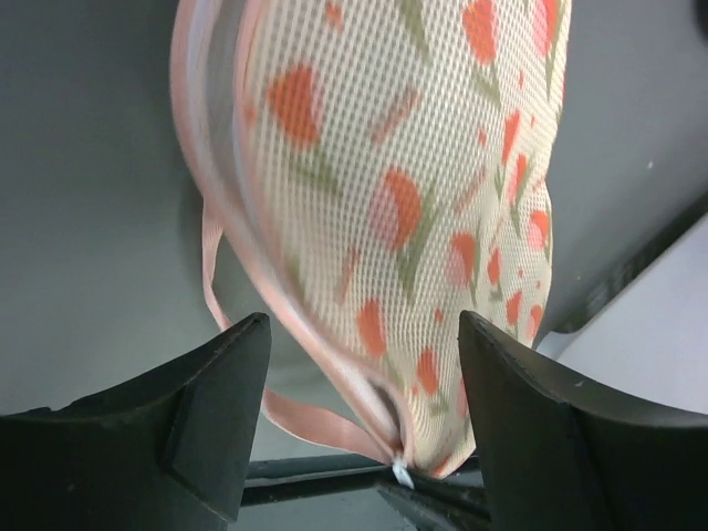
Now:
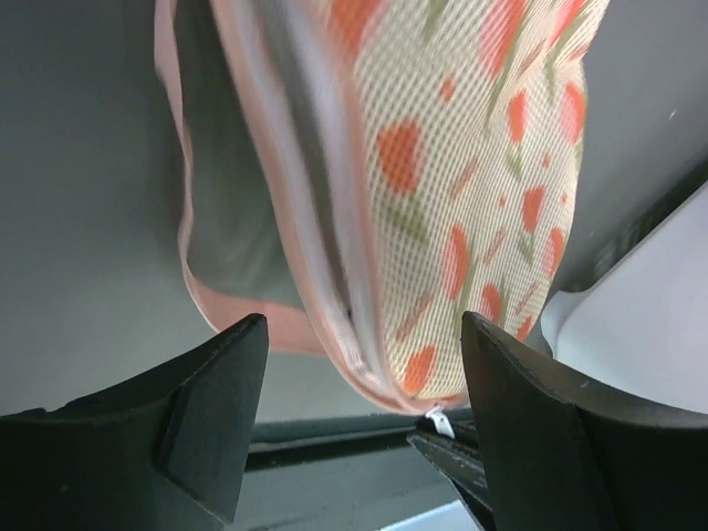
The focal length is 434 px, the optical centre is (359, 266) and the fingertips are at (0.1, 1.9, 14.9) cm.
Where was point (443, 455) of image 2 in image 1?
[402, 504]
